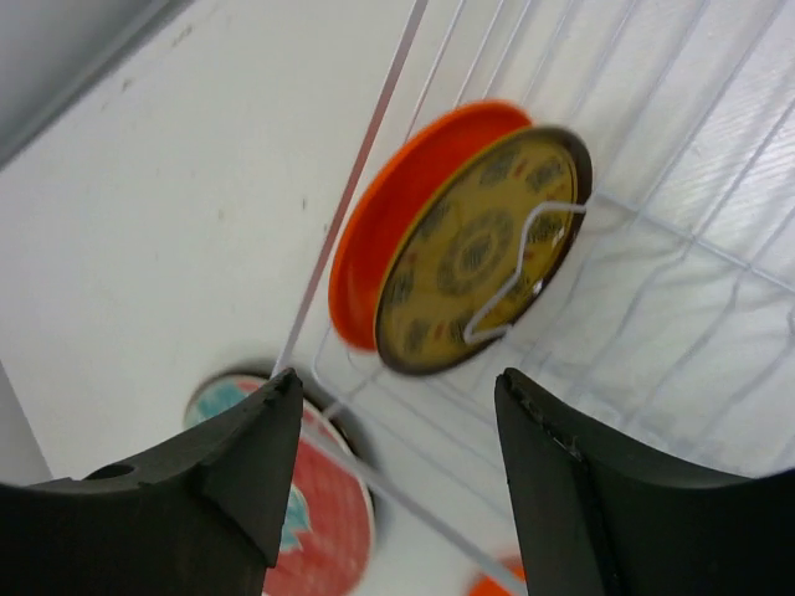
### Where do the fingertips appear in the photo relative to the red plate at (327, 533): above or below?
above

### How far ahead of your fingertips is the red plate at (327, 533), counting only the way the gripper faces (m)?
approximately 0.049 metres

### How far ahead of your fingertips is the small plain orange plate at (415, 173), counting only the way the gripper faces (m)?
approximately 0.094 metres

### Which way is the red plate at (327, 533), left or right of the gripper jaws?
left

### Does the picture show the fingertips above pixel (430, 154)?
no

